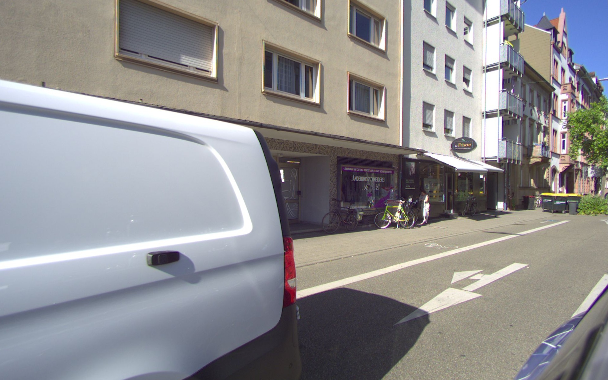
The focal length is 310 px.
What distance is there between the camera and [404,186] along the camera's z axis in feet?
45.1

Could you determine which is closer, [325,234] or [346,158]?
[325,234]

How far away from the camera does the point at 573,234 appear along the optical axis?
10786 millimetres

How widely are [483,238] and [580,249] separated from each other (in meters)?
2.37

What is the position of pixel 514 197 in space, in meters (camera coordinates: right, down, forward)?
(15.44, 0.73, 22.59)

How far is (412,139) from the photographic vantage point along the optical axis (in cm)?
1430

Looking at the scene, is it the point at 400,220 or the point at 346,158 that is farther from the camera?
the point at 400,220

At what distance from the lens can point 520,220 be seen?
16116 mm

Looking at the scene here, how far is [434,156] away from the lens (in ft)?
48.1

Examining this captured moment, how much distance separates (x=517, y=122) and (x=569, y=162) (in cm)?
1825

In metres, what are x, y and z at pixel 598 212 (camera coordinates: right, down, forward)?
(19.94, 1.70, 20.99)

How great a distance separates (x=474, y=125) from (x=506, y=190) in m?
6.73

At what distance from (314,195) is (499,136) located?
14.2 meters

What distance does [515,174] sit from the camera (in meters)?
24.3

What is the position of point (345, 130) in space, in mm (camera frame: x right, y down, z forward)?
(1629, -1919, 11332)

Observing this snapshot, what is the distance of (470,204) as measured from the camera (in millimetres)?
17399

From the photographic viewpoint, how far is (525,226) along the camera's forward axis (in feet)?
43.6

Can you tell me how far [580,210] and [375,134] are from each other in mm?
18422

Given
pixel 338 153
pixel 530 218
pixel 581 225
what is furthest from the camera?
pixel 530 218

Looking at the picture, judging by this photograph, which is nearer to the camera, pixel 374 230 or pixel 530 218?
pixel 374 230

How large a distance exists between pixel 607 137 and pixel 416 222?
18.0 m

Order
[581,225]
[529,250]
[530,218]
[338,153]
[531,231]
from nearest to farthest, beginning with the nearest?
[529,250] → [338,153] → [531,231] → [581,225] → [530,218]

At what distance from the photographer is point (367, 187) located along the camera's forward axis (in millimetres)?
12038
